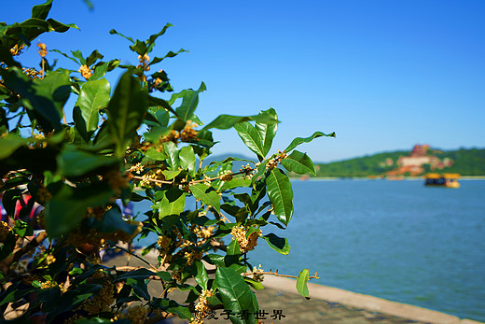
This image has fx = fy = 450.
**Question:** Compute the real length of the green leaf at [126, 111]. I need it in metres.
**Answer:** 0.091

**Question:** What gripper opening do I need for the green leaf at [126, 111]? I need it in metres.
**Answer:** 0.041

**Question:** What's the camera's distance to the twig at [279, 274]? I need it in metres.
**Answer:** 0.551

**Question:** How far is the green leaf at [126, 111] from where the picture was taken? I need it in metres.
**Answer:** 0.511

